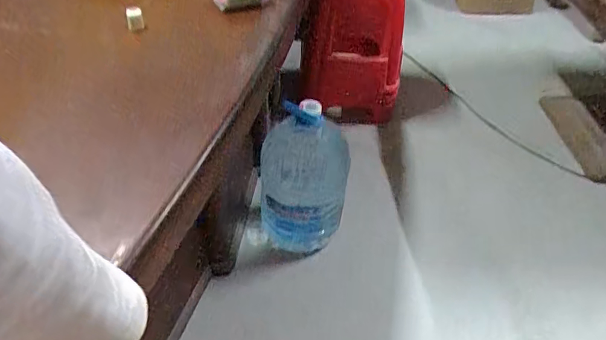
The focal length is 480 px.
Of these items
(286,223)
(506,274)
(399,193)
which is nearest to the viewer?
(286,223)

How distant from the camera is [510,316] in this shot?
4.915 feet

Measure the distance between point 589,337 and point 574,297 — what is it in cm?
13.4

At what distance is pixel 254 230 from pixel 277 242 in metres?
0.091

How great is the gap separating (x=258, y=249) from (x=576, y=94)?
1351mm

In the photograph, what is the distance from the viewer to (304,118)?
1293 millimetres

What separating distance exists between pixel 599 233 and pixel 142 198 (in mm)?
1504

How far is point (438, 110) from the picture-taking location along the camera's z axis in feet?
7.070

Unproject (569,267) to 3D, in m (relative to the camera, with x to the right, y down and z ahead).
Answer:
(0.860, 0.317, 1.548)

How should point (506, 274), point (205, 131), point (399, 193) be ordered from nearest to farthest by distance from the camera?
point (205, 131)
point (506, 274)
point (399, 193)

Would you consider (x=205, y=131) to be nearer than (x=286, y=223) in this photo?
Yes

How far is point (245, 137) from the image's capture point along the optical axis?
56.58 inches

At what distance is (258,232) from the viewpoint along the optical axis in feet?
5.019

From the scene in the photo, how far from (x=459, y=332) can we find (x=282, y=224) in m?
0.696

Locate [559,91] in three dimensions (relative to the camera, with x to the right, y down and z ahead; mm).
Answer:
(991, -304, 1851)

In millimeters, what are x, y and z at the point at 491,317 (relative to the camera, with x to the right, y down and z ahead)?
(605, 477, 1544)

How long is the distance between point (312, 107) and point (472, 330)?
2.963ft

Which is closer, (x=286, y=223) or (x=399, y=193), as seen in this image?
(x=286, y=223)

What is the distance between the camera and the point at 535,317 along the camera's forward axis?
1.433 meters

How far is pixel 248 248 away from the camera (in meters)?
1.598

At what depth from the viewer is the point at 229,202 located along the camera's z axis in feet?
5.128

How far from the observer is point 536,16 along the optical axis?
1.796 meters

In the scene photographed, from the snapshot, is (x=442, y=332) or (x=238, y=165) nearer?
(x=238, y=165)
